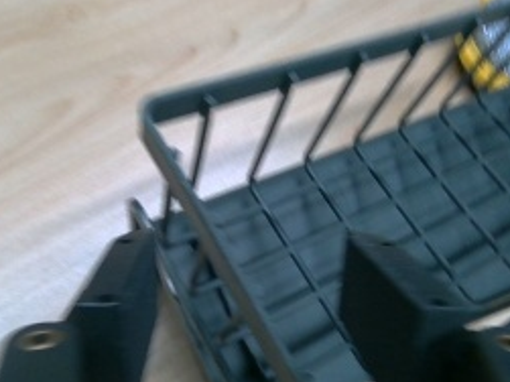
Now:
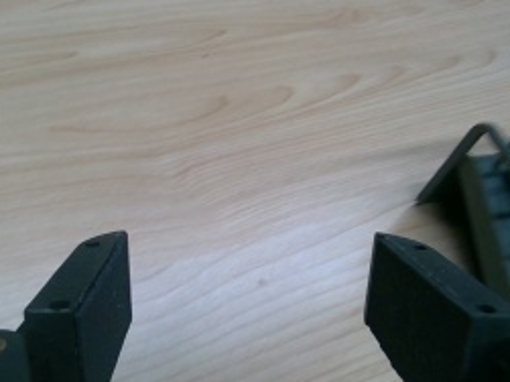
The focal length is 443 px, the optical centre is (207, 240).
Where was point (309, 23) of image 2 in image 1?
[10, 35]
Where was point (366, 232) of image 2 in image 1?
hidden
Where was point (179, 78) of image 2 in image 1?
out of view
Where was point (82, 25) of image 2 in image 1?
out of view
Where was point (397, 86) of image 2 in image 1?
[120, 104]
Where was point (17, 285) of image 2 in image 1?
out of view
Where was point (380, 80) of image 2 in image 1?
[100, 100]
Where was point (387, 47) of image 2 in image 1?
[109, 52]
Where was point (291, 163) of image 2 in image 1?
out of view
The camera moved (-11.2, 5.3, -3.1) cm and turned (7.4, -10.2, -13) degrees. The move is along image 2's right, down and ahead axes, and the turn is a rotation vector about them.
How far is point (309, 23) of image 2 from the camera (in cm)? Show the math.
In image 1: (10, 35)
Lens distortion: small
With the camera's turn undone = (10, 35) rotated by (-7.4, 10.2, 13) degrees = (144, 83)
Shift in x = 144 − 309 = -165 px
Pixels from centre = 144 − 207 = -63 px
Depth = (focal length × move right − pixels from centre × move ahead) ÷ shift = (443 × (-11.2) − (-63) × (-3.1)) ÷ (-165) = (-4961.6 − 195.3) ÷ (-165) = -5156.9 ÷ (-165) = 31.3 cm
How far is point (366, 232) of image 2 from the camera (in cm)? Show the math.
In image 1: hidden, so can't triangulate
Estimated depth ≈ 22.0 cm
